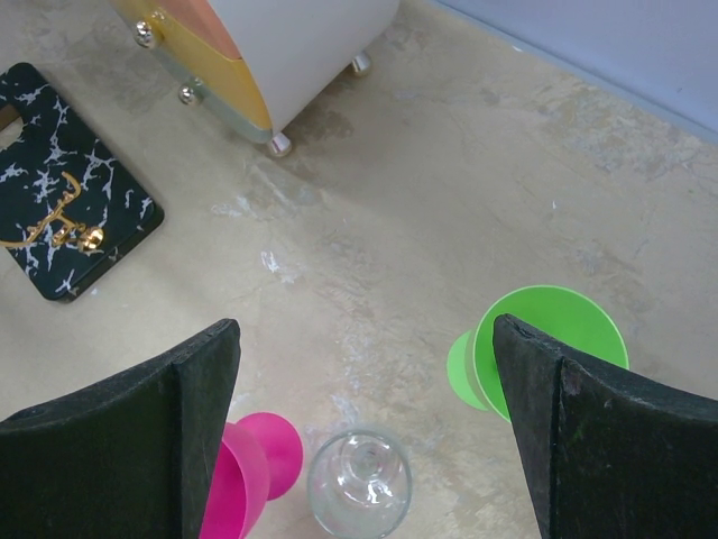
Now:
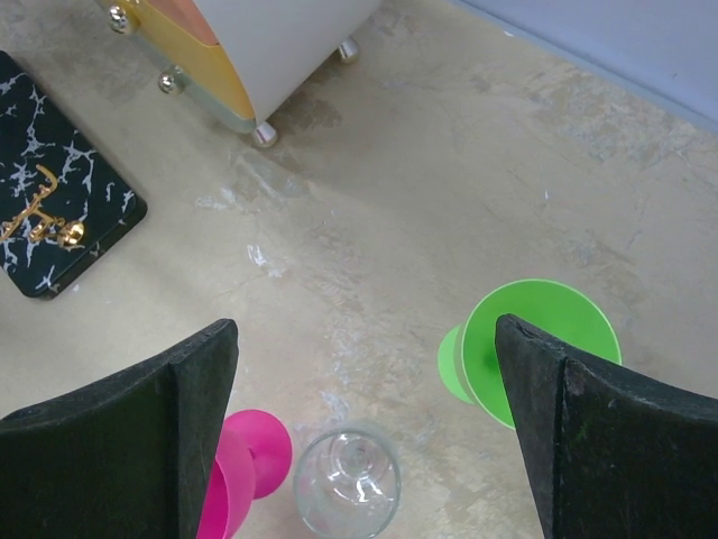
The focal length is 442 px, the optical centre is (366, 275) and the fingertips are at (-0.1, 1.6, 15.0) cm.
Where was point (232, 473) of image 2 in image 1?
[250, 474]
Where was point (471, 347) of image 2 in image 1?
[483, 354]
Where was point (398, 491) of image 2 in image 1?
[409, 493]
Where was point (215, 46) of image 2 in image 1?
[238, 60]
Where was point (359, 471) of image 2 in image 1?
[369, 474]
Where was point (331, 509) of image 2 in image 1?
[342, 511]
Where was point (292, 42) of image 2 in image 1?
[309, 56]
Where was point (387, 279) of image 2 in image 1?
[398, 285]
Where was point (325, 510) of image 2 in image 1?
[337, 512]
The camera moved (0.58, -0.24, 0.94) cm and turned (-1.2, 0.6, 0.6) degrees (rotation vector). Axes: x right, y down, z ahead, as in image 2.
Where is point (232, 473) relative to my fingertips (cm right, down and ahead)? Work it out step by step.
Same point in image 1: (250, 474)
Lens distortion: small
With the camera's turn undone = (250, 474) rotated by (1.2, -0.6, -0.6) degrees = (248, 465)
Parallax in x = 248 - 232 = 16 px
Pixels from centre = 248 - 366 = -118 px
Depth = (focal length × move right - pixels from centre × move ahead) / parallax = (442 × 0.58 - (-118) × 0.94) / 16 = (256.36 - (-110.92)) / 16 = 367.28 / 16 = 23.0 cm
Right of the camera ≈ -7.0 cm
Down from the camera ≈ 10.4 cm
Offset = (right, down, depth) - fingertips = (-7.0, 10.4, 23.0) - (-0.1, 1.6, 15.0) = (-6.9, 8.8, 8.0) cm
Between the fingers? no
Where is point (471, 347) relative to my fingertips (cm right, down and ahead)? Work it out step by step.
Same point in image 1: (483, 354)
Lens distortion: small
With the camera's turn undone = (483, 354) rotated by (1.2, -0.6, -0.6) degrees = (478, 343)
Parallax in x = 478 - 471 = 7 px, too small to triangulate
Depth by eye ≈ 23.4 cm
Right of the camera = (x - centre x) × depth / focal length = (471 - 366) × 23.4 / 442 = 5.6 cm
Down from the camera = (y - centre y) × depth / focal length = (347 - 275) × 23.4 / 442 = 3.8 cm
Offset = (right, down, depth) - fingertips = (5.6, 3.8, 23.4) - (-0.1, 1.6, 15.0) = (5.7, 2.2, 8.4) cm
Between the fingers? no
